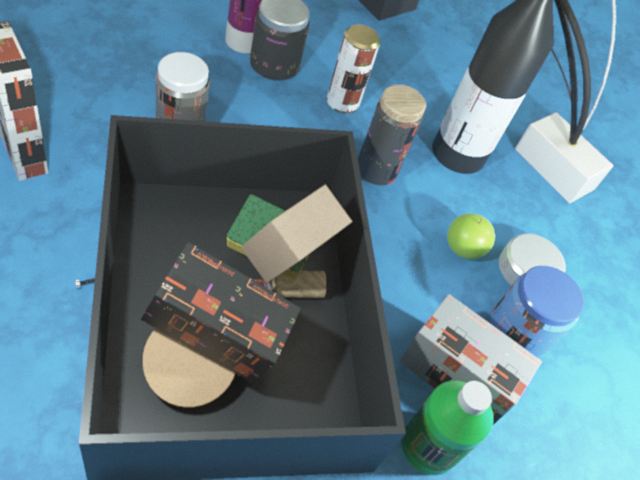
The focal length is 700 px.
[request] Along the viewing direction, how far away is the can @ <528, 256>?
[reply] Approx. 95.0 cm
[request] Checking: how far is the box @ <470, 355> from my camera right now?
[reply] Approx. 78.9 cm
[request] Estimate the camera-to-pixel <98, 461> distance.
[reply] Approx. 65.0 cm
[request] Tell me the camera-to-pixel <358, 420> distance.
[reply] Approx. 79.7 cm
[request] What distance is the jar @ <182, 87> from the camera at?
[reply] Approx. 86.5 cm
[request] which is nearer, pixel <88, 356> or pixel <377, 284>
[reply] Pixel <88, 356>
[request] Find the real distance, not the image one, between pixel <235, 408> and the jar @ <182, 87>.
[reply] Approx. 39.4 cm
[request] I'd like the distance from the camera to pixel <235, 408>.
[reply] Approx. 77.7 cm
